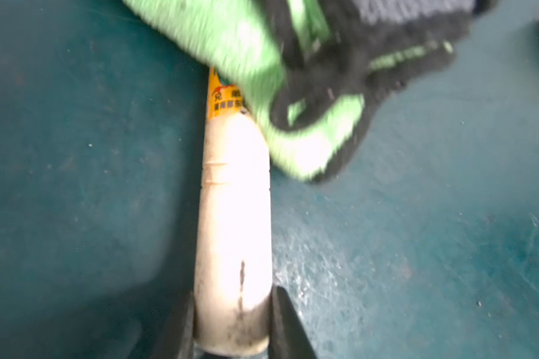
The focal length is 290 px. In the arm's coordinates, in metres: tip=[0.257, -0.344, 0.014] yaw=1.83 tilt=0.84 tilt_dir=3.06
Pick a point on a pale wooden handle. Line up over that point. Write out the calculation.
Pale wooden handle: at (235, 217)
Spot straight below the gripper: (230, 311)
Gap right in the picture ≈ -0.005 m
Gap up in the picture ≈ 0.026 m
Picture right, in the arm's axes = (cos(yaw), sin(yaw)) = (cos(1.83), sin(1.83)) = (-0.256, 0.967)
Picture up, in the arm's axes = (-sin(yaw), cos(yaw)) = (-0.967, -0.256)
Move = gap right × picture right + gap up × picture up = -0.005 × (-0.256, 0.967) + 0.026 × (-0.967, -0.256) = (-0.024, -0.011) m
Goal = tip + move = (0.257, -0.344) + (-0.024, -0.011) = (0.233, -0.355) m
Length of the move = √((-0.024)² + (-0.011)²) = 0.026 m
Already lined up (within 0.02 m)? 0.026 ≥ 0.02, so no
